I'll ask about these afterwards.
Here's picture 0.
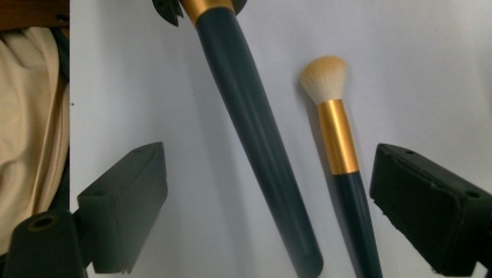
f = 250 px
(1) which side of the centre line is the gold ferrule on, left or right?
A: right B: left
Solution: A
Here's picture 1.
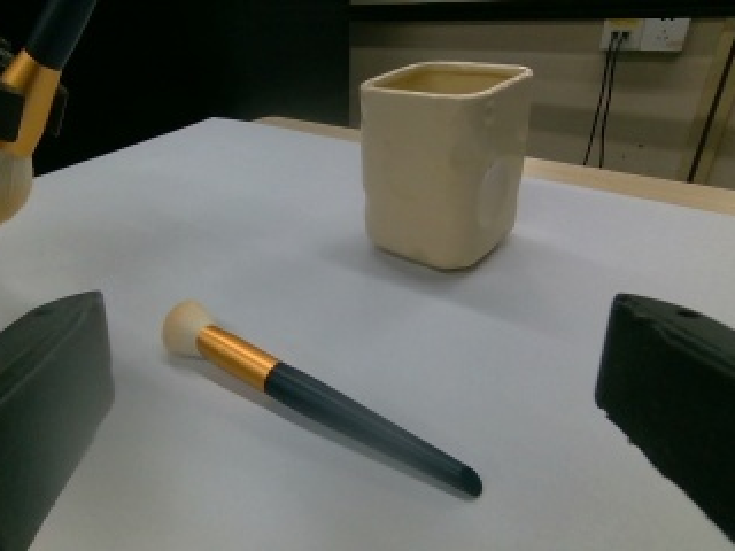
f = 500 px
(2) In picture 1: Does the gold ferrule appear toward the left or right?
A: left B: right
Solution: A
